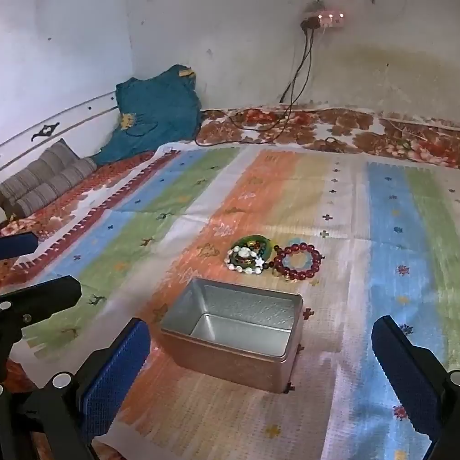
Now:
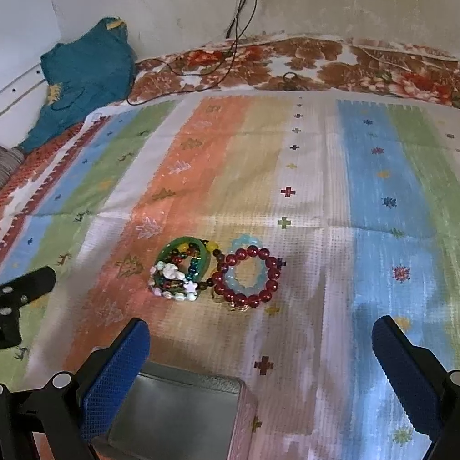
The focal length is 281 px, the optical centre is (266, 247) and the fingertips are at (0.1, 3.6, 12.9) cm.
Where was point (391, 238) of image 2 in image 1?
[397, 249]
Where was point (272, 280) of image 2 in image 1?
[315, 265]
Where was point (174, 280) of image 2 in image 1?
[247, 257]
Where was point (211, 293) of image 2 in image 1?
[271, 271]
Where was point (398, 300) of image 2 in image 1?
[400, 285]
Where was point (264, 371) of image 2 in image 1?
[307, 316]
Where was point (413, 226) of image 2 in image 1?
[414, 244]
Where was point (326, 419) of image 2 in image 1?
[350, 345]
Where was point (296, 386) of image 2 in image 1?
[329, 324]
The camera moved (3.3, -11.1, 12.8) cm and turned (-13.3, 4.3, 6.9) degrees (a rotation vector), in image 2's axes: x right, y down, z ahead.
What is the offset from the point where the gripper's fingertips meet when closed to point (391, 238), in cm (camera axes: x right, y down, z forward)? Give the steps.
Match in image 1: (397, 249)
Lens distortion: large, but it mostly cancels out here
Corrected for the turn = (397, 249) rotated by (13.3, -4.3, -6.9) degrees = (371, 169)
Disparity in y = 169 − 238 = -69 px
Pixels from centre = 169 − 247 = -78 px
Depth = (focal length × move down − pixels from centre × move ahead) ÷ disparity = (281 × (-11.1) − (-78) × 12.8) ÷ (-69) = (-3119.1 − (-998.4)) ÷ (-69) = -2120.7 ÷ (-69) = 30.7 cm
Right of the camera ≈ 14.7 cm
Down from the camera ≈ -1.0 cm
Offset = (right, down, depth) − fingertips = (14.7, -1.0, 30.7) − (0.1, 3.6, 12.9) = (14.6, -4.6, 17.8) cm
Would the fingertips close on that exact spot? no
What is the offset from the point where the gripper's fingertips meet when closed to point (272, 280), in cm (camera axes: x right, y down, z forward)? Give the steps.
Match in image 1: (315, 265)
Lens distortion: small
Corrected for the turn = (315, 265) rotated by (13.3, -4.3, -6.9) degrees = (292, 195)
Disparity in y = 195 − 280 = -85 px
Pixels from centre = 195 − 247 = -52 px
Depth = (focal length × move down − pixels from centre × move ahead) ÷ disparity = (281 × (-11.1) − (-52) × 12.8) ÷ (-85) = (-3119.1 − (-665.6)) ÷ (-85) = -2453.5 ÷ (-85) = 28.9 cm
Right of the camera = (x − centre x) × depth ÷ focal length = (272 − 266) × 28.9 ÷ 281 = 0.6 cm
Down from the camera = (y − centre y) × depth ÷ focal length = (280 − 247) × 28.9 ÷ 281 = 3.4 cm
Offset = (right, down, depth) − fingertips = (0.6, 3.4, 28.9) − (0.1, 3.6, 12.9) = (0.5, -0.2, 16.0) cm
Would the fingertips close on that exact spot? no
